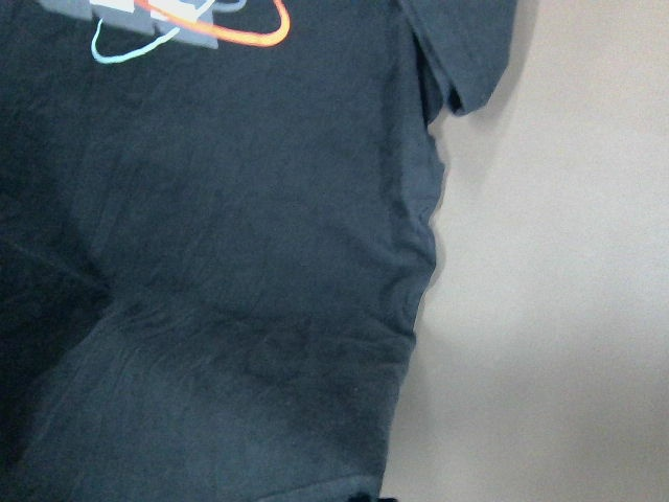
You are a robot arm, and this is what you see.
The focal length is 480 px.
From the camera, how far is the point at [633, 54]?
Approx. 13.6 inches.
From the camera, how far is the point at [28, 43]?
Approx. 15.5 inches.
From the camera, how far is the point at [444, 238]?
Approx. 14.2 inches.
From the camera, how far is the point at [289, 135]?
Approx. 14.6 inches.
From the camera, how far is the point at [434, 396]?
Approx. 14.4 inches.
From the camera, how far is the point at [462, 445]?
Approx. 14.3 inches.
